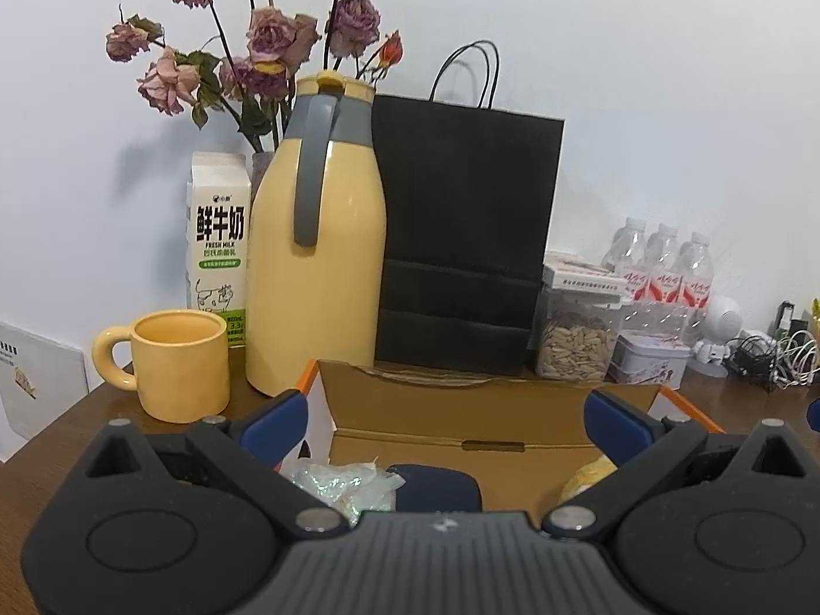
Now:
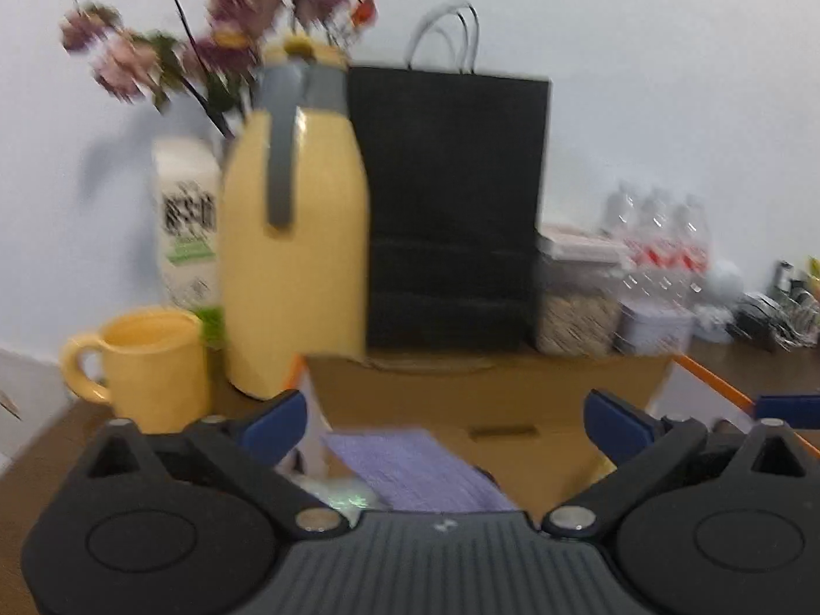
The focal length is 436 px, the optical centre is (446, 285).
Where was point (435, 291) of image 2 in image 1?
[443, 312]
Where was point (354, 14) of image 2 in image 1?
[381, 50]
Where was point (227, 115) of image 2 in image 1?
[259, 132]
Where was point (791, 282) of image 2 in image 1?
[792, 322]
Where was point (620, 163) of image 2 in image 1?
[628, 200]
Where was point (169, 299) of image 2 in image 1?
[196, 299]
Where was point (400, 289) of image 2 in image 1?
[410, 308]
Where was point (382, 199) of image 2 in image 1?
[399, 223]
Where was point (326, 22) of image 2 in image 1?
[356, 56]
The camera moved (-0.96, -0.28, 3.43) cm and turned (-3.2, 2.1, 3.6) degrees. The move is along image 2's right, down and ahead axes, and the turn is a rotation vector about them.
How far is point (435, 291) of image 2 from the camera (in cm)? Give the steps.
In image 1: (443, 312)
Lens distortion: small
Without the rotation = (443, 312) rotated by (3.2, -2.1, -3.6) degrees = (428, 288)
Parallax in x = 428 - 435 = -7 px, too small to triangulate
Estimated depth ≈ 49.6 cm
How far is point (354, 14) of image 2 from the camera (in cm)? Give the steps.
In image 1: (381, 50)
Lens distortion: too large to triangulate
Estimated depth ≈ 31.8 cm
